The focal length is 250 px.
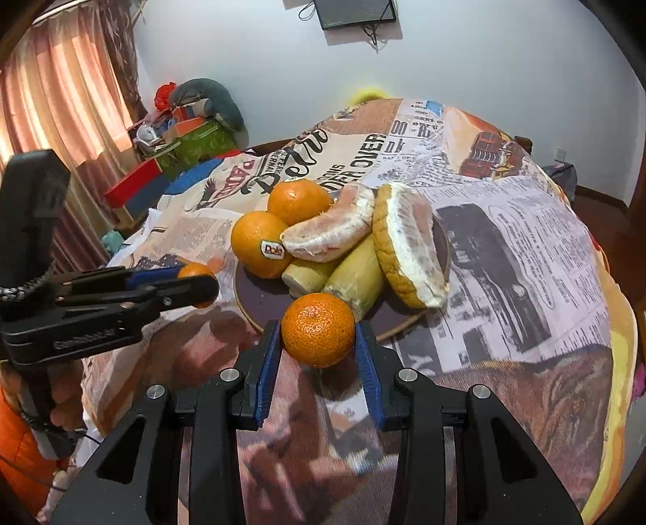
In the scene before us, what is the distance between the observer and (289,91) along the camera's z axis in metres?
1.256

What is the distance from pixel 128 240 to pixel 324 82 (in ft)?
4.267

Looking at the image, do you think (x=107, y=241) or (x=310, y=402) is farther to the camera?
(x=107, y=241)

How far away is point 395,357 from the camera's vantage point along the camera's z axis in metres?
0.089

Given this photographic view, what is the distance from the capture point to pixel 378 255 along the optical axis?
0.165m

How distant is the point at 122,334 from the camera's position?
84 mm

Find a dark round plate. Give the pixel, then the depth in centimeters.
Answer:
(258, 306), 20.5 centimeters

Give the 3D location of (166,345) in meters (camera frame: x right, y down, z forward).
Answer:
(-0.137, 0.071, 0.192)

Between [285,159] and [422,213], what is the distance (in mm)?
356

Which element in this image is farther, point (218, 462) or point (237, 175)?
point (237, 175)

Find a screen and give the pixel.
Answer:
(355, 14)

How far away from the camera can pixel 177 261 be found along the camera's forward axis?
0.273 metres

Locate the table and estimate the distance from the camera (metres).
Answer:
[525, 250], 0.183 metres

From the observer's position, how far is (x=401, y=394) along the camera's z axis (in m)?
0.071

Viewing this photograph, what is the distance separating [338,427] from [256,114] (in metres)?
1.777

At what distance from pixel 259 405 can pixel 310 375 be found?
3.66 inches

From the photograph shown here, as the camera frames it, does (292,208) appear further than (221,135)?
No

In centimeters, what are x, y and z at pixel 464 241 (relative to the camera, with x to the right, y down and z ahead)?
(14.0, -2.5, 20.4)

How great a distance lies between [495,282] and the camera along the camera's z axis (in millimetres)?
168

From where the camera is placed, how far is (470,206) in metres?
0.233
